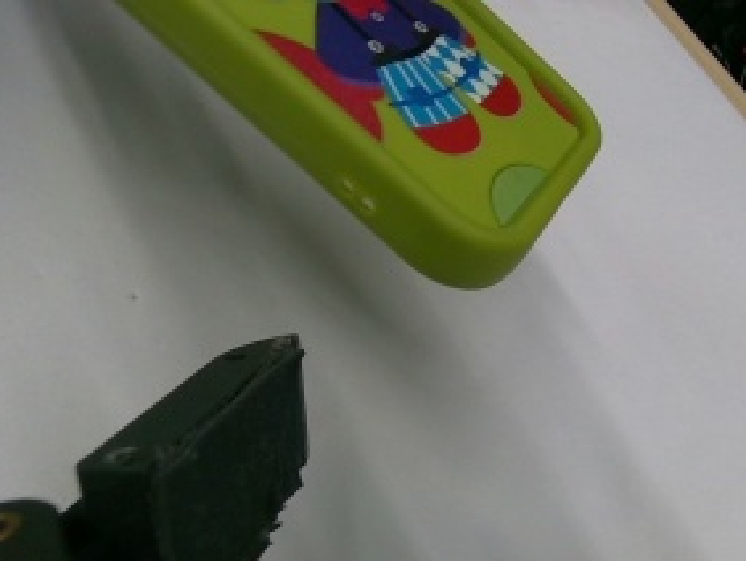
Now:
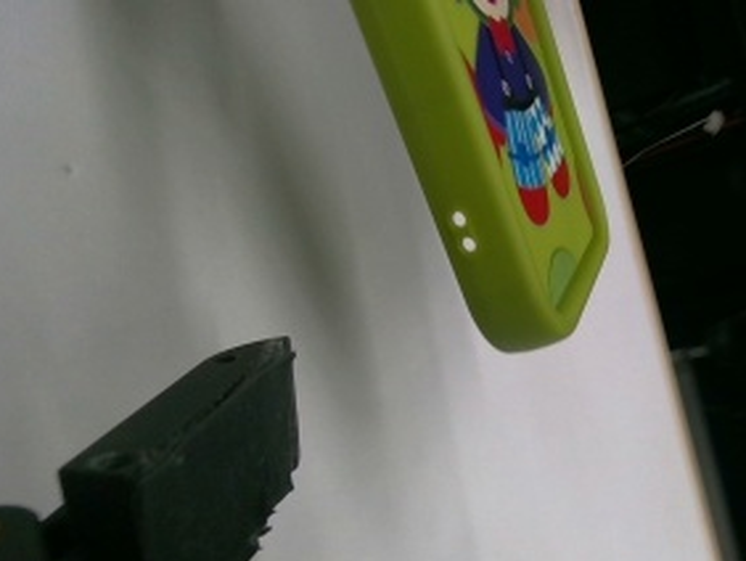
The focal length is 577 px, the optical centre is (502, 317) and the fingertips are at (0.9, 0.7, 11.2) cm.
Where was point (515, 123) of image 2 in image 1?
[399, 72]
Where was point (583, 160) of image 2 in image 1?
[539, 68]
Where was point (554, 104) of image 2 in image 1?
[475, 32]
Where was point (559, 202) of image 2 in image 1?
[501, 122]
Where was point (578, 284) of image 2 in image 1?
[545, 191]
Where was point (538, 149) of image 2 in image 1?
[449, 84]
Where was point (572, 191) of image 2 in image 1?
[528, 105]
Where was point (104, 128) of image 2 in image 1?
[149, 254]
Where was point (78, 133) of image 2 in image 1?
[131, 267]
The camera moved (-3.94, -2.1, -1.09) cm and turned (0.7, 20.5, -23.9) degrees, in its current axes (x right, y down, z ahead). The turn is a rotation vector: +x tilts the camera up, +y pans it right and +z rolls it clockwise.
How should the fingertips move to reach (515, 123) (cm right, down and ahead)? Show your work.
Same point in image 1: (399, 72)
Lens distortion: small
Without the rotation = (399, 72) rotated by (-0.7, -20.5, 23.9) degrees = (295, -12)
Parallax in x = 295 − 515 = -220 px
Pixels from centre = 295 − 502 = -207 px
Depth = (focal length × move right − pixels from centre × move ahead) / parallax = (577 × (-3.94) − (-207) × (-1.09)) / (-220) = (-2273.38 − 225.63) / (-220) = -2499.01 / (-220) = 11.4 cm
Right of the camera = (x − centre x) × depth / focal length = (515 − 502) × 11.4 / 577 = 0.3 cm
Down from the camera = (y − centre y) × depth / focal length = (123 − 317) × 11.4 / 577 = -3.8 cm
Offset = (right, down, depth) − fingertips = (0.3, -3.8, 11.4) − (0.9, 0.7, 11.2) = (-0.6, -4.5, 0.2) cm
If I closed now, would that point be between the fingertips? no
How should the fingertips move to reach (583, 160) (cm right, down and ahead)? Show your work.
Same point in image 1: (539, 68)
Lens distortion: small
Without the rotation = (539, 68) rotated by (-0.7, -20.5, 23.9) degrees = (434, 67)
Parallax in x = 434 − 583 = -149 px
Pixels from centre = 434 − 502 = -68 px
Depth = (focal length × move right − pixels from centre × move ahead) / parallax = (577 × (-3.94) − (-68) × (-1.09)) / (-149) = (-2273.38 − 74.12) / (-149) = -2347.5 / (-149) = 15.8 cm
Right of the camera = (x − centre x) × depth / focal length = (583 − 502) × 15.8 / 577 = 2.2 cm
Down from the camera = (y − centre y) × depth / focal length = (160 − 317) × 15.8 / 577 = -4.3 cm
Offset = (right, down, depth) − fingertips = (2.2, -4.3, 15.8) − (0.9, 0.7, 11.2) = (1.3, -5.0, 4.6) cm
If I closed now, would that point be between the fingertips? no
